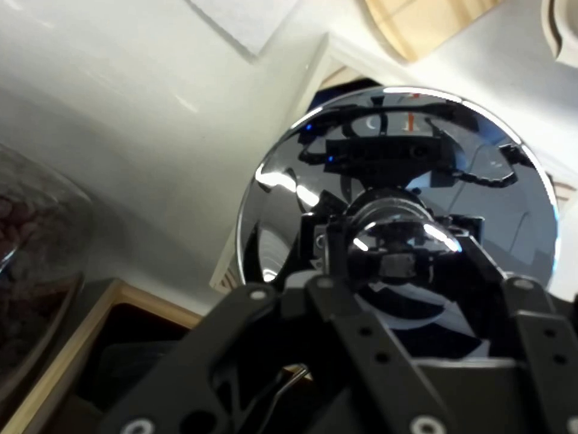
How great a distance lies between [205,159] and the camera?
262 millimetres

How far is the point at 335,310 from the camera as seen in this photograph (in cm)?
10.8

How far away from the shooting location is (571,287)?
11.15 inches

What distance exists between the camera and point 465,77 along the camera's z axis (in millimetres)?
228

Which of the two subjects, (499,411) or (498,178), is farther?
(498,178)

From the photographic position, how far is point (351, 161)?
0.177 m

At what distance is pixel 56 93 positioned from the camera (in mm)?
251

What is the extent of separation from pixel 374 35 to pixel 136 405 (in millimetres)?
200

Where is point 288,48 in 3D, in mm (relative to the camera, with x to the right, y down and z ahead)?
(0, -87, 228)

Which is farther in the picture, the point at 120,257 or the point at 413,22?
the point at 120,257

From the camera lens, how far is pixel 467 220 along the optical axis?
0.177 meters

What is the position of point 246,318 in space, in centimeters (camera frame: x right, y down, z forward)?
(-1.0, 2.5, 10.8)

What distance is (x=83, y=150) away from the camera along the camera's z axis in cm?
26.7

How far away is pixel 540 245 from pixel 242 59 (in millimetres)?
168

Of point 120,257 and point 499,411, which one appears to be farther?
point 120,257

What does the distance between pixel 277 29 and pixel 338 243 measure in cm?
12.7

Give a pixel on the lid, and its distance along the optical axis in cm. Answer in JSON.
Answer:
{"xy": [390, 157], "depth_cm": 17.4}

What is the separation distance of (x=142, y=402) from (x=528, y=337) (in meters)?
0.079
